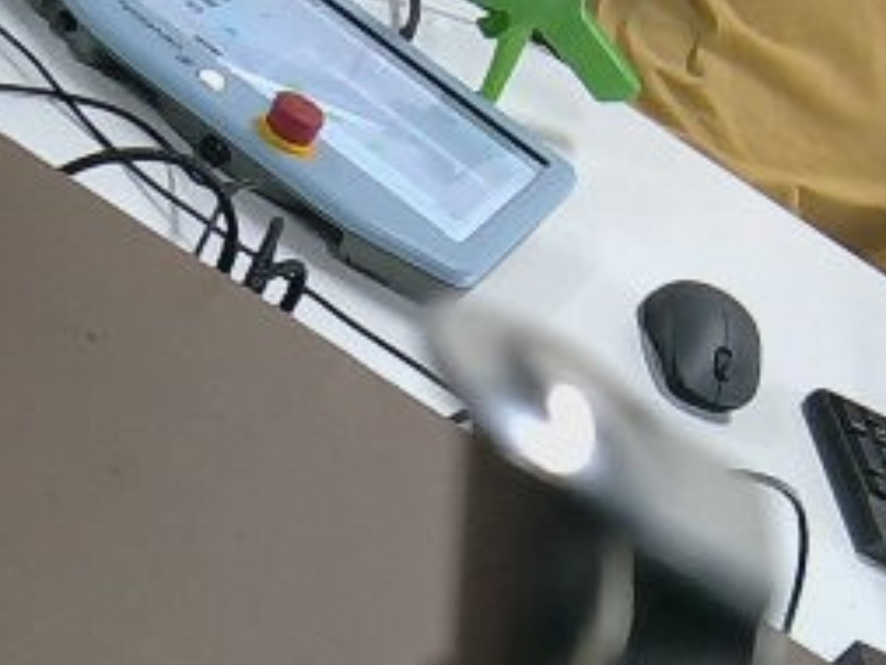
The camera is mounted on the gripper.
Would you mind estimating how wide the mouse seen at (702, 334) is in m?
About 0.066 meters
